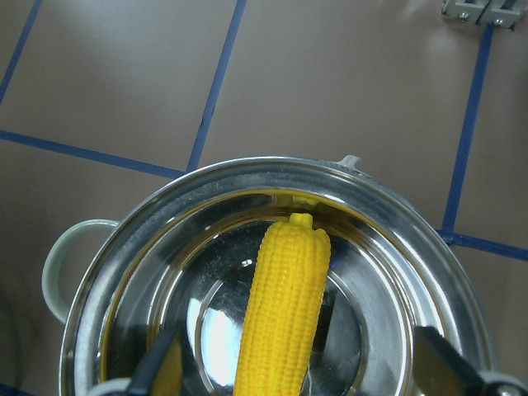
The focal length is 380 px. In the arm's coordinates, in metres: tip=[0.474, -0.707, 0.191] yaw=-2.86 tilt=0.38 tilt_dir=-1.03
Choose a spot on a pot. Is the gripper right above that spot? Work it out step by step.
Pot: at (175, 264)
Where the gripper would land: (299, 324)
Offset right in the image ≈ -0.085 m
Offset up in the image ≈ 0.040 m
Image right, in the arm's axes = (cos(yaw), sin(yaw)) = (cos(-2.86), sin(-2.86)) = (-0.961, -0.278)
Image up, in the arm's axes = (-sin(yaw), cos(yaw)) = (0.278, -0.961)
Move = offset right · image right + offset up · image up = -0.085 · (-0.961, -0.278) + 0.040 · (0.278, -0.961) = (0.093, -0.015) m
Goal = tip + move = (0.474, -0.707) + (0.093, -0.015) = (0.567, -0.722) m
Distance to move = √(0.093² + (-0.015)²) = 0.094 m
Lined up (within 0.02 m)? 0.094 ≥ 0.02, so no
